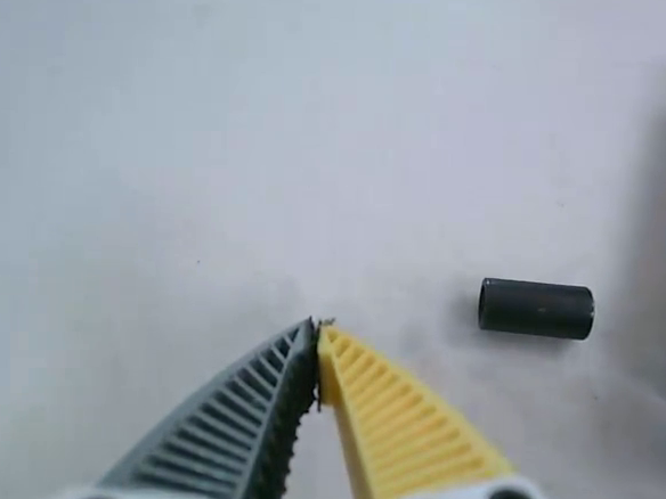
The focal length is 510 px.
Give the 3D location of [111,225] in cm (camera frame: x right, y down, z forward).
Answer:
(-9.3, -1.0, 21.8)

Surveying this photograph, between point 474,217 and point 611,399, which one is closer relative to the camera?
point 611,399

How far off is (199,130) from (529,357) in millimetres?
172

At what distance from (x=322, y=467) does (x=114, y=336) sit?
0.090 metres

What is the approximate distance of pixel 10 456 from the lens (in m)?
0.173

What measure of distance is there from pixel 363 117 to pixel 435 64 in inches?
1.87

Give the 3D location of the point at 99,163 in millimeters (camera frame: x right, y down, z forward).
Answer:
(-106, -39, 237)

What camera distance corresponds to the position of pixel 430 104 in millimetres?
233

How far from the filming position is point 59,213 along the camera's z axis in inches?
8.84

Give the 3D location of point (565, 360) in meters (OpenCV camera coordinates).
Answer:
(0.076, 0.036, 0.168)

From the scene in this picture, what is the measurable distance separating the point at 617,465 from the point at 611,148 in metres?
0.123

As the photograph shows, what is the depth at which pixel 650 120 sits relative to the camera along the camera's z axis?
0.701 ft

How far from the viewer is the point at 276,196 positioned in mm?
216

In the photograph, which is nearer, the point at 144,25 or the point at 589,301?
the point at 589,301

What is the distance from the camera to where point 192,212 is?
21.6 cm

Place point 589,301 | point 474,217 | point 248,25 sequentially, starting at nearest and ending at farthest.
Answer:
1. point 589,301
2. point 474,217
3. point 248,25

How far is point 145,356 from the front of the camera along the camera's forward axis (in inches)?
7.30

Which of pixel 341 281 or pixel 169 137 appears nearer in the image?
pixel 341 281

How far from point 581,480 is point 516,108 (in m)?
0.150

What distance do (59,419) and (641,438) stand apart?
186 mm

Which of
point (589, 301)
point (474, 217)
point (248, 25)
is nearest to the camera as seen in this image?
point (589, 301)

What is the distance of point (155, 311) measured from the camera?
19.4 centimetres

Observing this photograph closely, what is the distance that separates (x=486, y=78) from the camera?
238 millimetres
